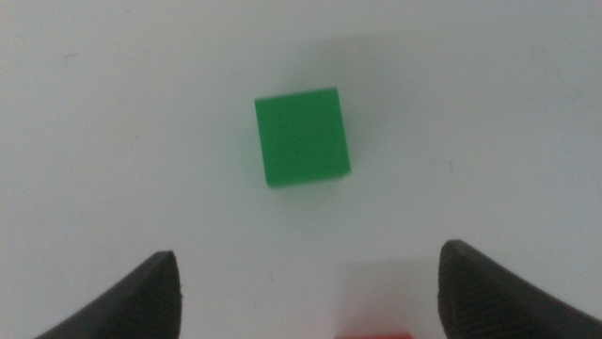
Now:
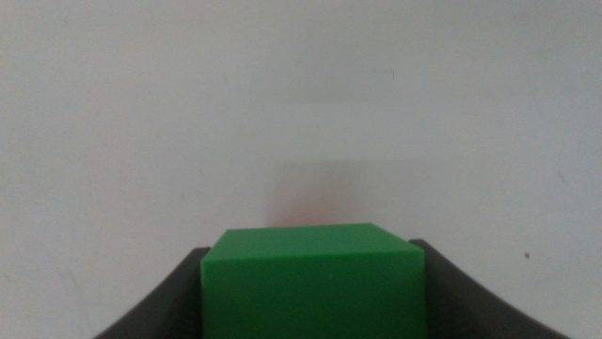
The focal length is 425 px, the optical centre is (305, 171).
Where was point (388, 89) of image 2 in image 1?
[454, 184]
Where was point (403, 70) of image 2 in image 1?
[469, 163]
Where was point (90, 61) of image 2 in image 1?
[172, 173]
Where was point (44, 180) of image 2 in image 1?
hidden
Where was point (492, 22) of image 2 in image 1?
[555, 109]
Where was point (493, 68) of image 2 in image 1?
[559, 156]
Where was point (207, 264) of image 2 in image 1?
on the gripper
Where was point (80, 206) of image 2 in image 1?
hidden
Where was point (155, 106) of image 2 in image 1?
[233, 213]
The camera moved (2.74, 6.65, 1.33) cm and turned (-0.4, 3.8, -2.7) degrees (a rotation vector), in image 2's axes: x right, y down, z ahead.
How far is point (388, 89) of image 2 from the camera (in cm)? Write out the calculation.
In image 1: (454, 184)
Lens distortion: small
Without the rotation = (454, 184) rotated by (0.4, -3.8, 2.7) degrees = (422, 187)
Parallax in y = 187 - 89 = 98 px
Pixels from centre = 187 - 171 = 16 px
Depth = (focal length * move down - pixels from centre * move ahead) / parallax = (425 * 6.65 - 16 * 1.33) / 98 = (2826.25 - 21.28) / 98 = 2804.97 / 98 = 28.6 cm
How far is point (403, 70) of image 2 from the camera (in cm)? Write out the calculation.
In image 1: (469, 163)
Lens distortion: small
Without the rotation = (469, 163) rotated by (0.4, -3.8, 2.7) degrees = (438, 167)
Parallax in y = 167 - 70 = 97 px
Pixels from centre = 167 - 171 = -4 px
Depth = (focal length * move down - pixels from centre * move ahead) / parallax = (425 * 6.65 - (-4) * 1.33) / 97 = (2826.25 - (-5.32)) / 97 = 2831.57 / 97 = 29.2 cm
